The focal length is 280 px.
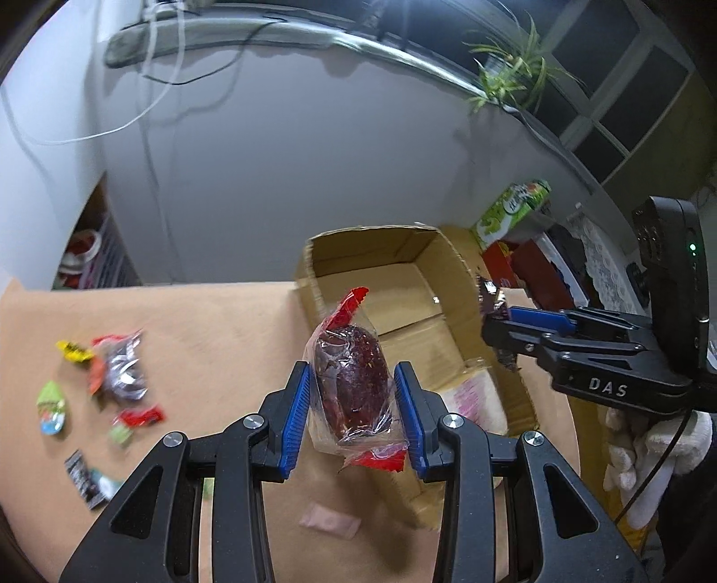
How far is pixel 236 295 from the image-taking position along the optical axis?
244 mm

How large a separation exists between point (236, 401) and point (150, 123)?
1.811 feet

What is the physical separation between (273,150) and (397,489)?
0.61 m

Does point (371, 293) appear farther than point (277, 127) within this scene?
No

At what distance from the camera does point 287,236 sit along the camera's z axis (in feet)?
2.51

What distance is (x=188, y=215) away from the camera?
59.8 cm

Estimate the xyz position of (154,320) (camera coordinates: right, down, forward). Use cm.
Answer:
(-17.9, 2.1, 20.1)

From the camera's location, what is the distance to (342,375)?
109mm

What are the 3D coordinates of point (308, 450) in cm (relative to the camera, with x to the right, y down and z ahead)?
(-3.7, 12.5, 20.0)

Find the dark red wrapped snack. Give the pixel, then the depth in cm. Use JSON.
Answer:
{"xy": [352, 381], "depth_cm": 10.8}

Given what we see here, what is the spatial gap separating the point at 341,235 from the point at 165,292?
17.6cm

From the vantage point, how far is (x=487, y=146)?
58.3 cm

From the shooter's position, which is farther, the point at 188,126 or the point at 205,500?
the point at 188,126

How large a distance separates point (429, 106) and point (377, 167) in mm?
200

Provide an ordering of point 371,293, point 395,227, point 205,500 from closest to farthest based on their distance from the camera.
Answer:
point 205,500
point 395,227
point 371,293

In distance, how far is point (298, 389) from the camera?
98mm

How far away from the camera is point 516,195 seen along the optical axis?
2.325 feet

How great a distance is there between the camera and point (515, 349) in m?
0.15
